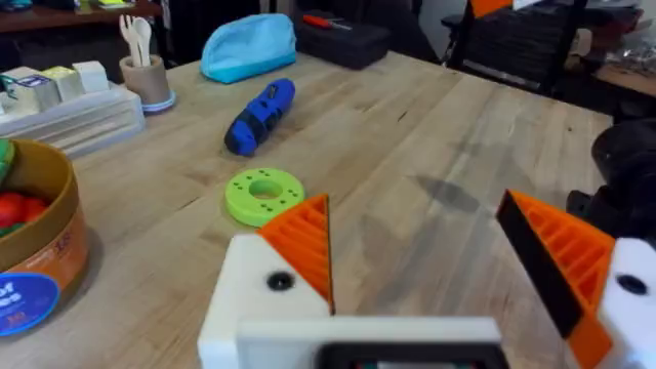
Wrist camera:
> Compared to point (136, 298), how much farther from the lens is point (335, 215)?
Approximately 5 inches
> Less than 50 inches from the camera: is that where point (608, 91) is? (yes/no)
No
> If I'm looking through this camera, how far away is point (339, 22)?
Approximately 34 inches
